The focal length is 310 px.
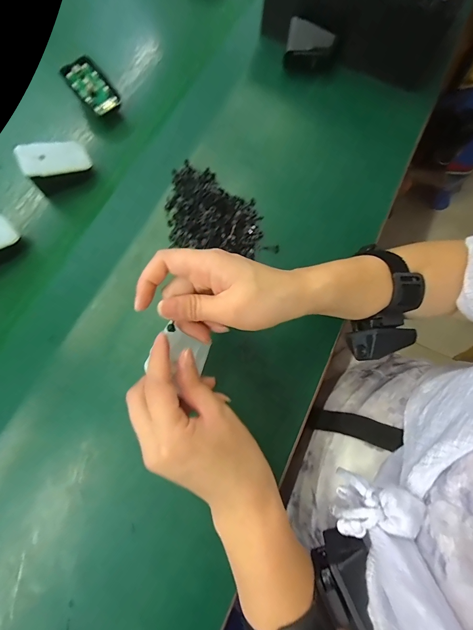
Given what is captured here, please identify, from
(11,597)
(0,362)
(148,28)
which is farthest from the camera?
(148,28)

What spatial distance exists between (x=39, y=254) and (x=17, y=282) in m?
0.042

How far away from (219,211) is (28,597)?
1.277 ft

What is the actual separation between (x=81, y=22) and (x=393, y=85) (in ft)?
5.283

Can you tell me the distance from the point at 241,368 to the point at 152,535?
16.6cm

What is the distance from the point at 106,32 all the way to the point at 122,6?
15.3 cm

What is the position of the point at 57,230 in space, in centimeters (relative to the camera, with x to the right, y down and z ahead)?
(-21.9, -10.3, 38.0)

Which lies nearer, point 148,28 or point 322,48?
point 322,48

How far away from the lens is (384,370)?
1.227 feet

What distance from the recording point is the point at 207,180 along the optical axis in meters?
0.368

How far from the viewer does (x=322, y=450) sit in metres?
0.321

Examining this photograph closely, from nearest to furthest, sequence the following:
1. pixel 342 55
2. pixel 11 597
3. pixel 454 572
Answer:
pixel 454 572 < pixel 11 597 < pixel 342 55

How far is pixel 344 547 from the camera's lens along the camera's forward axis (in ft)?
0.717

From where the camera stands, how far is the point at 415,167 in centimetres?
105.8

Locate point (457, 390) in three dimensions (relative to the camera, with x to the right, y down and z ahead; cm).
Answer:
(15.9, 5.4, 22.4)

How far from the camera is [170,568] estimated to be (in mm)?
264

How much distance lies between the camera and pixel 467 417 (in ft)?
0.639

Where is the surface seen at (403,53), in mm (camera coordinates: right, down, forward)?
(210, -328, 390)

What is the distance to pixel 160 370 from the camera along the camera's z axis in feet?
0.702

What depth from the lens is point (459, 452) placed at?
7.32 inches

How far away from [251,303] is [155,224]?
218 millimetres

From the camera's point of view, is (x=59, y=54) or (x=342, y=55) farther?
(x=59, y=54)

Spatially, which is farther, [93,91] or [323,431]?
[93,91]
